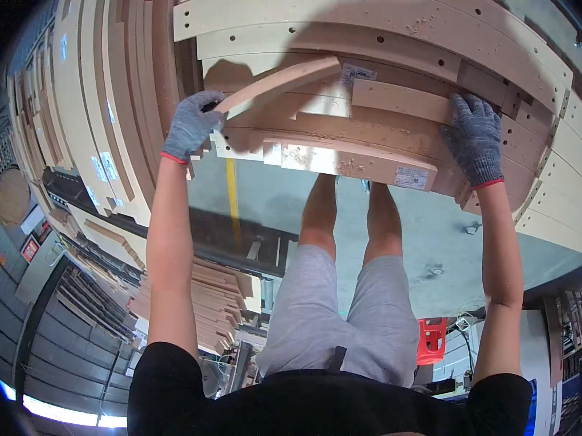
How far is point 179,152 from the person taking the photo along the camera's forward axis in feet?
1.048

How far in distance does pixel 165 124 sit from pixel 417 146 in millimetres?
506

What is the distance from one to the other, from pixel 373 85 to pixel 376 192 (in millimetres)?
561

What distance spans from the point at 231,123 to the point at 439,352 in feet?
7.706

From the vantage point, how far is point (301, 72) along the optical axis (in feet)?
0.960

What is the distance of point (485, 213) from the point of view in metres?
0.267

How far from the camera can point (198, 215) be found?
1477 millimetres

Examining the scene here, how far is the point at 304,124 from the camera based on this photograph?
410mm

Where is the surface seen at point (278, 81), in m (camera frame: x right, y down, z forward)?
(-0.023, -0.213, 0.302)

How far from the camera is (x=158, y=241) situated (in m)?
0.314

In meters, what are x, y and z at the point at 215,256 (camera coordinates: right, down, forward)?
(-0.522, 0.265, 1.472)

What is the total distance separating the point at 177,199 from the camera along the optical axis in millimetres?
333

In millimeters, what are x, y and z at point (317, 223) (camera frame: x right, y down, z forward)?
(88, 17, 734)

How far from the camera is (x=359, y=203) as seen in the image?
123.0cm

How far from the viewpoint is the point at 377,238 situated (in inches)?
26.39

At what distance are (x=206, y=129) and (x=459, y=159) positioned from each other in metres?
0.416
